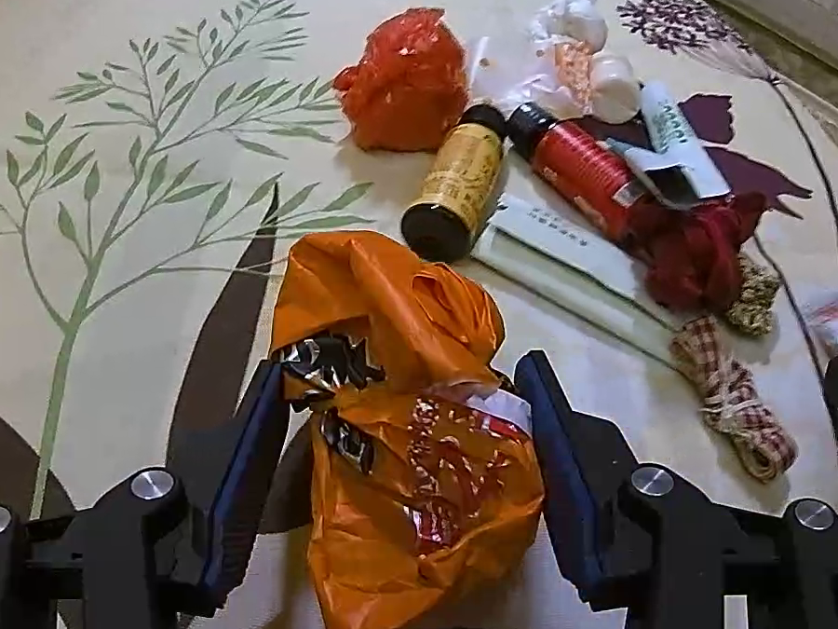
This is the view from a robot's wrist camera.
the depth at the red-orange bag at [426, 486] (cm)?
9.5 cm.
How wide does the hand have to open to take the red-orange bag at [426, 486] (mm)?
41 mm.
